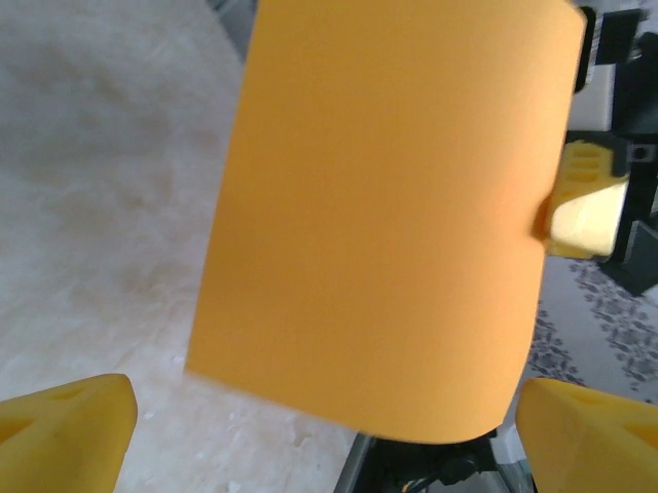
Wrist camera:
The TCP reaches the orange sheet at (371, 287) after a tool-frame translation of 1.6 centimetres to the right, 0.0 centimetres up and 4.9 centimetres forward.
